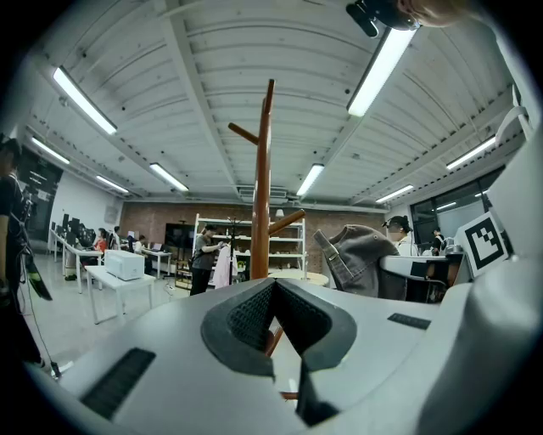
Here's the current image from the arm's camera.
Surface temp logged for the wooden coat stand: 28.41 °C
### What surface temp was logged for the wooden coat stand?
28.41 °C

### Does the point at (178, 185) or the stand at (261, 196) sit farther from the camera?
point at (178, 185)

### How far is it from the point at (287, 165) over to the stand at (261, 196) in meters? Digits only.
2.51

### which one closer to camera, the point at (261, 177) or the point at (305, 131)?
point at (261, 177)

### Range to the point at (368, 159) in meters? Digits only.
2.03

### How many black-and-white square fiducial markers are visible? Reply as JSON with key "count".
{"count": 1}

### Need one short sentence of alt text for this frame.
Wide-angle gripper view of a wooden coat stand in a busy workspace with people in the background.

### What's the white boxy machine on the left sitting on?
a white table

